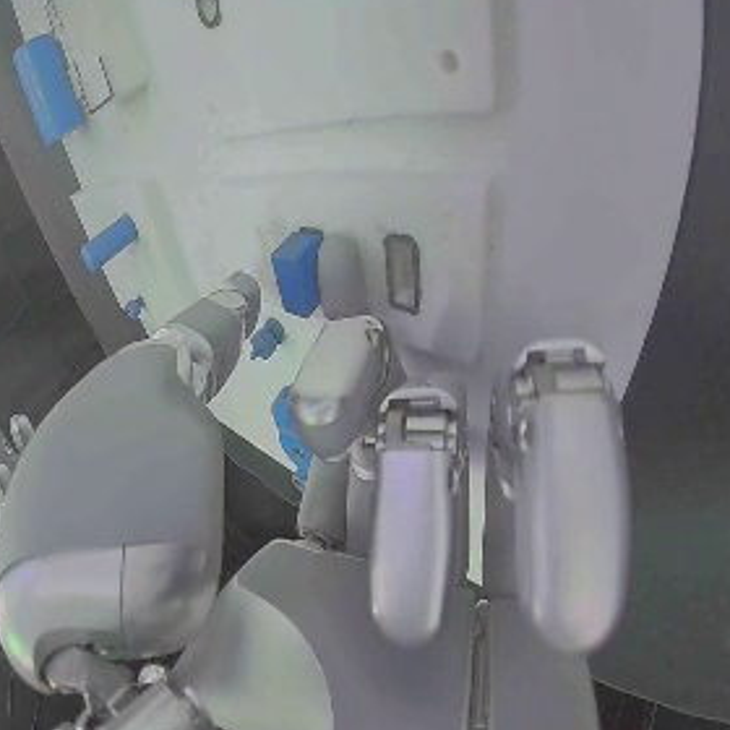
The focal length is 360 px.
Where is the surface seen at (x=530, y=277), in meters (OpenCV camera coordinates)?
(0.051, -0.020, 0.102)

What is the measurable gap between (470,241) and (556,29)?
0.051 metres

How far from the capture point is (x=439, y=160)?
0.096 meters

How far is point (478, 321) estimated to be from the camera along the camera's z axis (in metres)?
0.113

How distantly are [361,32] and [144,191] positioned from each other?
0.157 metres

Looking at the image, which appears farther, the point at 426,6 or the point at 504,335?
the point at 504,335

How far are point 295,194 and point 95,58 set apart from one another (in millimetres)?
120

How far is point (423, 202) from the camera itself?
0.099 metres

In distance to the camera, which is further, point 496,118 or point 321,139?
point 321,139

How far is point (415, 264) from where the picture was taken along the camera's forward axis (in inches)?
4.39

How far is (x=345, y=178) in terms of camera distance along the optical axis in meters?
0.109

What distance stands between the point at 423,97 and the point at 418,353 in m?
0.074

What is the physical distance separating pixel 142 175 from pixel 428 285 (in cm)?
17.7

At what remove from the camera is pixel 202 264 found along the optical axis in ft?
0.634

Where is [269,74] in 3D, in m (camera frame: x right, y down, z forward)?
(-0.028, -0.076, 0.096)

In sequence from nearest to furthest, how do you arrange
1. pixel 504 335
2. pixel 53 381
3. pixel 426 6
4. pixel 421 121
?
pixel 426 6
pixel 421 121
pixel 504 335
pixel 53 381

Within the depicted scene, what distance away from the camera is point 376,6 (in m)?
0.072

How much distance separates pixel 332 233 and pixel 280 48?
0.176ft

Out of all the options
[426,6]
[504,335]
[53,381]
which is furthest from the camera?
[53,381]

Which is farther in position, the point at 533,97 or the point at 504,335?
the point at 504,335

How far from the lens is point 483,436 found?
0.497 feet

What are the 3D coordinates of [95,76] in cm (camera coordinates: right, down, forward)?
(-12.7, -11.6, 11.5)

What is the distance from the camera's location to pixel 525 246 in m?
0.098
